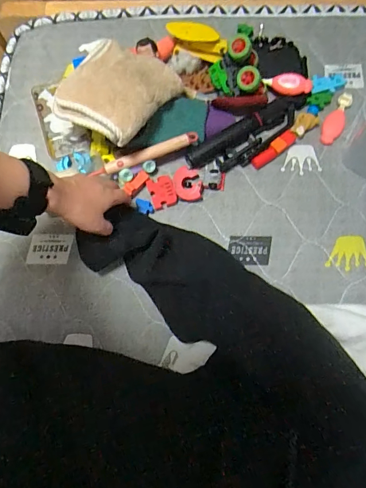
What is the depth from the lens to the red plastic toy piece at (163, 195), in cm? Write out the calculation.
Opposite edges: (159, 176), (169, 206)
Real size across the view ≈ 5.2 cm
Size in the image = √((169 - 159)² + (206 - 176)²) = 32 px
Focal length ≈ 370 px
Distance = focal length · real size / size in the image = 370 · 5.2 / 32 = 60.1 cm
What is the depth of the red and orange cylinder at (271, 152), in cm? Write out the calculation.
Opposite edges: (252, 166), (295, 133)
Real size across the view ≈ 8.9 cm
Size in the image = √((295 - 252)² + (166 - 133)²) = 54 px
Distance = focal length · real size / size in the image = 370 · 8.9 / 54 = 61.0 cm
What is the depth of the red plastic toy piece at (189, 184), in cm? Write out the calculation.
Opposite edges: (186, 166), (186, 201)
Real size across the view ≈ 5.7 cm
Size in the image = 201 - 166 = 35 px
Distance = focal length · real size / size in the image = 370 · 5.7 / 35 = 60.3 cm
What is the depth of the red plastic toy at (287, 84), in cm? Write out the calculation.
Opposite edges: (262, 83), (312, 83)
Real size across the view ≈ 8.3 cm
Size in the image = 312 - 262 = 50 px
Distance = focal length · real size / size in the image = 370 · 8.3 / 50 = 61.4 cm
